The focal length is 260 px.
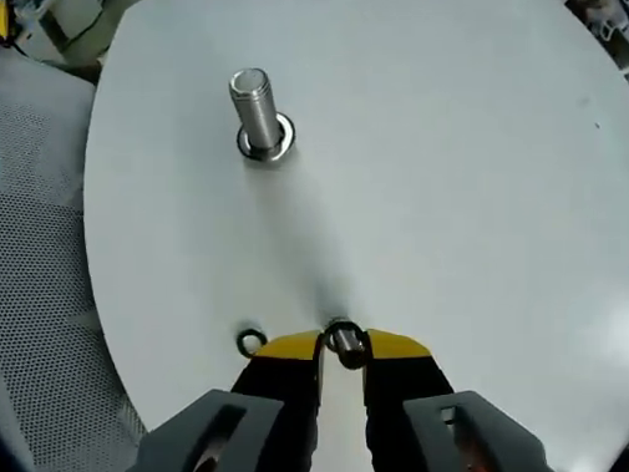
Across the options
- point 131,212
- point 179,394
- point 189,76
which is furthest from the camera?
point 189,76

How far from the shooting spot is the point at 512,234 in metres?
0.157

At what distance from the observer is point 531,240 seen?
0.156 m

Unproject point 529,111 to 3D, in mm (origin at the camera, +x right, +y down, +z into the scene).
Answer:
(220, -124, 180)

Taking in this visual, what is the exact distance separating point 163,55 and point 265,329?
275 millimetres

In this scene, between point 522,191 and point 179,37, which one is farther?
point 179,37

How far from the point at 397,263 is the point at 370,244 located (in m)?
0.021

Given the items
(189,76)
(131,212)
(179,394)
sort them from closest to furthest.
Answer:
(179,394) < (131,212) < (189,76)

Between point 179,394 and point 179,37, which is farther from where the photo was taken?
point 179,37

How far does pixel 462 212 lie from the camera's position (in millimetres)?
160

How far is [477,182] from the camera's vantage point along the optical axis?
164 mm

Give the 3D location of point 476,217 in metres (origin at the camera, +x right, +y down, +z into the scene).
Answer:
(0.113, -0.011, 0.159)

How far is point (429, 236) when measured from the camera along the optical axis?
0.157 metres

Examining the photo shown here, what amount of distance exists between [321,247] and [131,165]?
16.4 cm

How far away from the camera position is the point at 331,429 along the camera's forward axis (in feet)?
0.444

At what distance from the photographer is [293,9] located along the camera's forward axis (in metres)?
0.202

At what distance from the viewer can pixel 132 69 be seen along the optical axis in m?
0.191

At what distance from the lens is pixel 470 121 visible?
174mm

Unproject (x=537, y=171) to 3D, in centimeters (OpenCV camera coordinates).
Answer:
(19.7, -5.4, 16.7)

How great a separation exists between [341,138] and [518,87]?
220 mm

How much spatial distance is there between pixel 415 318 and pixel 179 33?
35.1 cm

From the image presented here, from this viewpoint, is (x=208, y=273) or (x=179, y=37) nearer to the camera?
(x=208, y=273)

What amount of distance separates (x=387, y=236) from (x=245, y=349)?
111 mm
